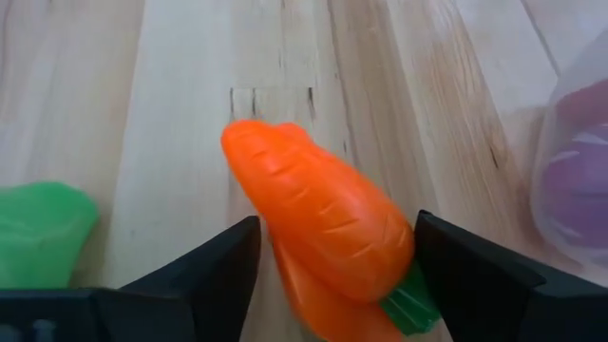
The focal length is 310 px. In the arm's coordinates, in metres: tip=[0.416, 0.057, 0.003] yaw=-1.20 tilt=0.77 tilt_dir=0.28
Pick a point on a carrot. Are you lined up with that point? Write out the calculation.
Carrot: pixel (323, 228)
Spot straight below the gripper: (335, 228)
Error right in the picture: about -0.008 m
Error up in the picture: about -0.006 m
Picture right, in the arm's axes = (cos(yaw), sin(yaw)) = (cos(-1.20), sin(-1.20)) = (0.362, -0.932)
Picture up, in the arm's axes = (-sin(yaw), cos(yaw)) = (0.932, 0.362)
Move = error right * picture right + error up * picture up = -0.008 * (0.362, -0.932) + (-0.006) * (0.932, 0.362) = (-0.008, 0.005) m
Goal = tip + move = (0.416, 0.057) + (-0.008, 0.005) = (0.408, 0.062) m
Length of the move = sqrt((-0.008)^2 + 0.005^2) = 0.009 m
Lined up (within 0.02 m)? 0.009 < 0.02, so yes
